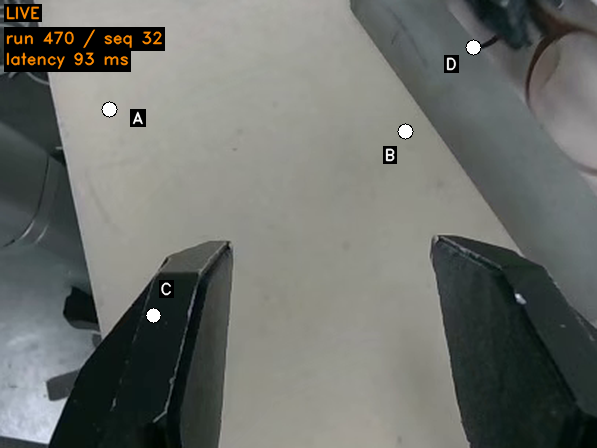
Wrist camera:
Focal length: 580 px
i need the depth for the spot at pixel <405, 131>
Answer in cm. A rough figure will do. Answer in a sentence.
Measured from the camera, the spot at pixel <405, 131> is 21 centimetres away.
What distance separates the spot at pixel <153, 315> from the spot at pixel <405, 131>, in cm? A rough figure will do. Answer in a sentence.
The spot at pixel <405, 131> lies at a distance from the spot at pixel <153, 315> of about 16 centimetres.
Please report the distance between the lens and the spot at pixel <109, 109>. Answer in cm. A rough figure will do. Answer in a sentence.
The spot at pixel <109, 109> is at a depth of 21 centimetres.
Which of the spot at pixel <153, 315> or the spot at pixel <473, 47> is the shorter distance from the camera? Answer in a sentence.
Between the spot at pixel <153, 315> and the spot at pixel <473, 47>, the one closer to the camera is the spot at pixel <153, 315>.
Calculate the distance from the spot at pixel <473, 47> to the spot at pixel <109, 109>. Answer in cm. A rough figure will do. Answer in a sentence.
The spot at pixel <473, 47> and the spot at pixel <109, 109> are 13 centimetres apart.
